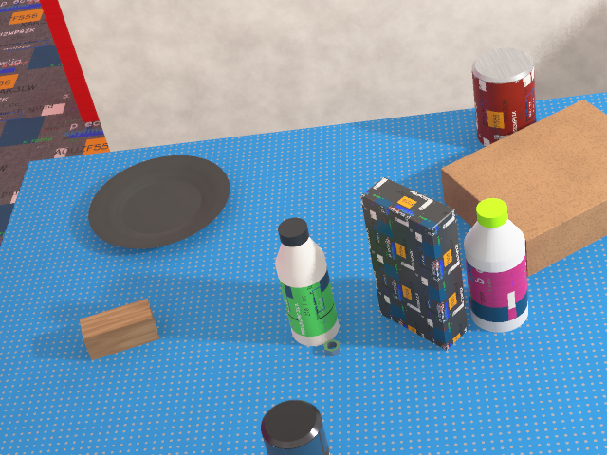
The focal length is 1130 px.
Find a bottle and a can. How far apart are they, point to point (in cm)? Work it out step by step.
Bottle: at (496, 269), depth: about 112.1 cm
Can: at (503, 93), depth: about 134.4 cm
Gap in the image plane: about 20.7 cm
Depth gap = 134.4 - 112.1 = 22.3 cm
Distance = sqrt(gap in the image plane^2 + depth gap^2) = sqrt(20.7^2 + 22.3^2) = 30.4 cm
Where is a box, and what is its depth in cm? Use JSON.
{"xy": [415, 262], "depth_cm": 111.6}
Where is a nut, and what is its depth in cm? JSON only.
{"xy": [332, 351], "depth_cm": 118.7}
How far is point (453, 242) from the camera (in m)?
1.101
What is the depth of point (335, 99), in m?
1.908
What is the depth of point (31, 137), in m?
2.825
